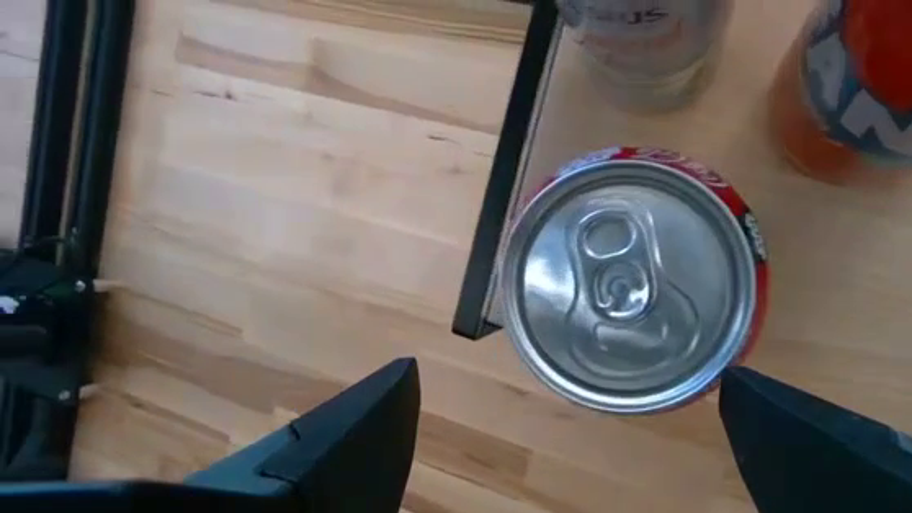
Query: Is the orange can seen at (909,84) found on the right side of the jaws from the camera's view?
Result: Yes.
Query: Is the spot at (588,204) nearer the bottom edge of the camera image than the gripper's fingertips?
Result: No.
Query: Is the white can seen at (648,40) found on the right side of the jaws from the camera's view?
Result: Yes.
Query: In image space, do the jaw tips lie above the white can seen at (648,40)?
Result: No.
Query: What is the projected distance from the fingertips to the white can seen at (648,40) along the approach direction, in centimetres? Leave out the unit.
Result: 6.7
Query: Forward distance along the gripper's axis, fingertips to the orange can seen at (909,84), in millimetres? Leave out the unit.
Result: 25
